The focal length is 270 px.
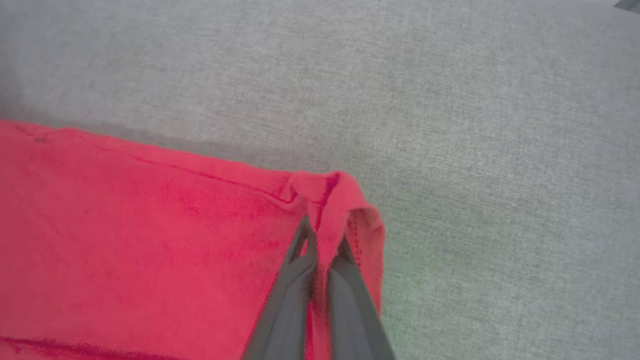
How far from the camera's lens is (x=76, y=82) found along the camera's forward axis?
184mm

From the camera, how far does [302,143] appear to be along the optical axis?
0.17m

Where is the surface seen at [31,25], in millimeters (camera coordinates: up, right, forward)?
(130, -244, 201)

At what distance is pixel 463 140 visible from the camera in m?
0.17

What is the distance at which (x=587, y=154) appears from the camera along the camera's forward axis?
0.547 ft

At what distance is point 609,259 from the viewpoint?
0.509 ft

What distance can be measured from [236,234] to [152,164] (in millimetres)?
67

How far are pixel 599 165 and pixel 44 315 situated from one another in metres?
0.35

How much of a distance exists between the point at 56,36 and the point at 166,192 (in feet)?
0.59

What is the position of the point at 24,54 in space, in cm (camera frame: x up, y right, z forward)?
(10.1, -23.9, 19.4)

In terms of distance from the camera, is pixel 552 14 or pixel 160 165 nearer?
pixel 160 165

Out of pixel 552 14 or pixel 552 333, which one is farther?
pixel 552 14

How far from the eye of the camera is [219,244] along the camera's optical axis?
0.485ft

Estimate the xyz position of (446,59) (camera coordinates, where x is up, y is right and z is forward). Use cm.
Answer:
(8.2, 8.6, 18.1)

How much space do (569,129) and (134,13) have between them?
1.060ft

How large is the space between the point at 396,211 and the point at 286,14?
16.0 centimetres

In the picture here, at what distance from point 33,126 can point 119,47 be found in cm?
8.0

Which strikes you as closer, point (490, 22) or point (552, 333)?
point (552, 333)

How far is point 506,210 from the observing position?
0.523 feet

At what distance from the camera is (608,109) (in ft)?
0.57

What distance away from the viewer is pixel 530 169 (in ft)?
0.54
